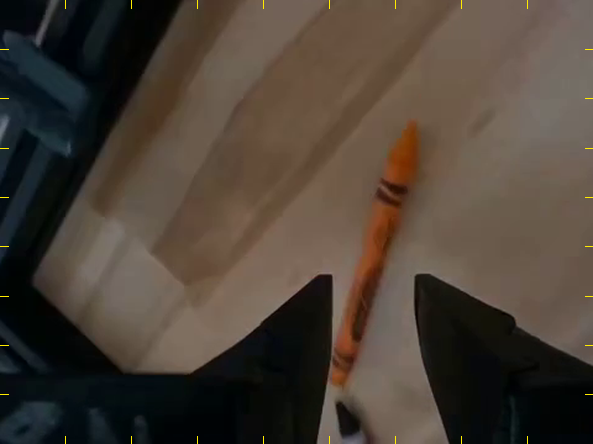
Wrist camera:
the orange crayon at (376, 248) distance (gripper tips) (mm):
19
